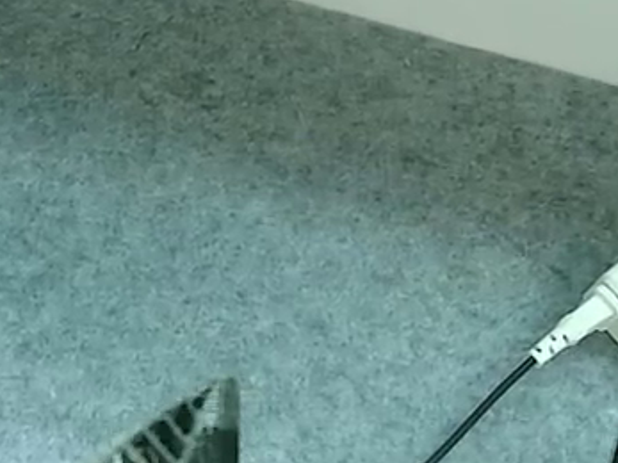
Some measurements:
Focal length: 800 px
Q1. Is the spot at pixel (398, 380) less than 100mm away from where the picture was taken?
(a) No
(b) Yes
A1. (a) No

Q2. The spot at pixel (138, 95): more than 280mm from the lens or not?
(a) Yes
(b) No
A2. (a) Yes

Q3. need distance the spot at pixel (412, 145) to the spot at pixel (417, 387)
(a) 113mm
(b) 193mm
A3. (a) 113mm

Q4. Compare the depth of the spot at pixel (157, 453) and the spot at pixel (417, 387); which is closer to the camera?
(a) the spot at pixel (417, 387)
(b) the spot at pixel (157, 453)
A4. (b) the spot at pixel (157, 453)

